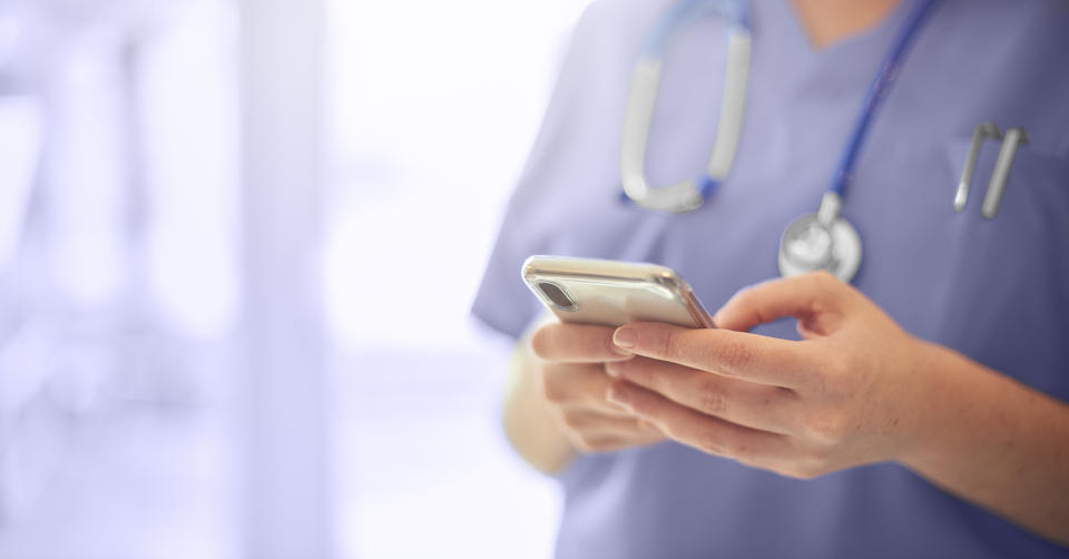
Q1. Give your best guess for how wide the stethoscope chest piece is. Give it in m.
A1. About 0.047 metres

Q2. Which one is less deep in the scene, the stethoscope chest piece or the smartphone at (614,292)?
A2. The smartphone

